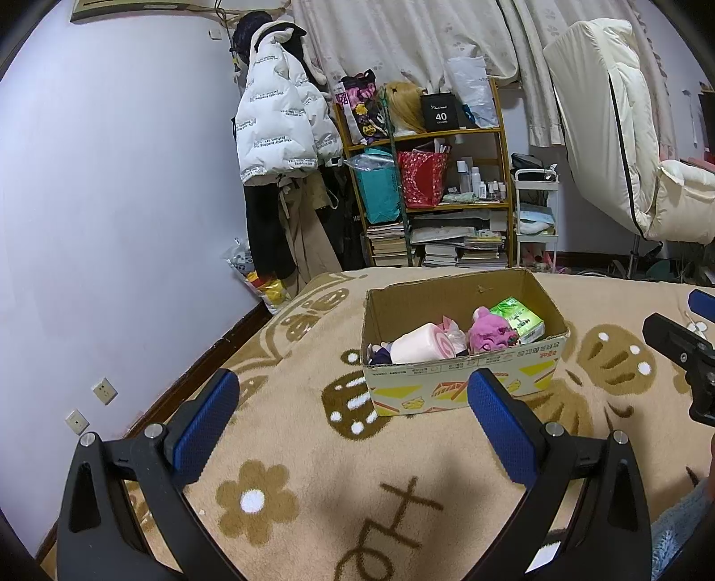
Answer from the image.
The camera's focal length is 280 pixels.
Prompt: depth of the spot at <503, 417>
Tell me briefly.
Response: Looks like 75 millimetres.

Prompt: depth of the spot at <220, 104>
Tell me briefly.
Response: Looks like 1087 millimetres.

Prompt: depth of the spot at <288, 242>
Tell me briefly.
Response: Looks like 1230 millimetres.

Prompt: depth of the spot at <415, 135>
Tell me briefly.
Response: Looks like 982 millimetres.

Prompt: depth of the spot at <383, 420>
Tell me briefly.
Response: Looks like 330 millimetres.

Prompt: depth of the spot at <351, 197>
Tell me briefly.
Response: Looks like 1315 millimetres.

